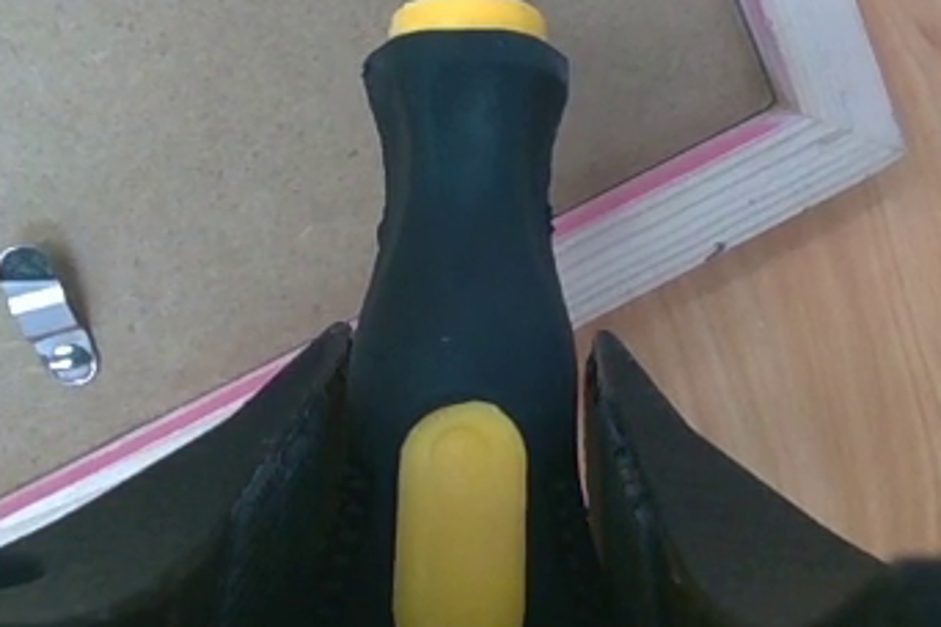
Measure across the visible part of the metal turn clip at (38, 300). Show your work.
Actual size: about 2.3 cm
Endpoints: (11, 248), (82, 384)
Apparent size = sqrt((82 - 11)^2 + (384 - 248)^2) = 153 px
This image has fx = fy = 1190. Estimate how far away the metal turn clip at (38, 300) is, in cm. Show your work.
Distance from the camera = focal length * actual size / apparent size = 1190 * 2.3 / 153 = 17.9 cm
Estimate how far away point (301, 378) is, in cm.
12.4
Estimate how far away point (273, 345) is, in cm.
18.0
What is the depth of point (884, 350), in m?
0.21
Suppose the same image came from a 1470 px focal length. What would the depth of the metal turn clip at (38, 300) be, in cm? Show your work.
Distance from the camera = focal length * actual size / apparent size = 1470 * 2.3 / 153 = 22.1 cm
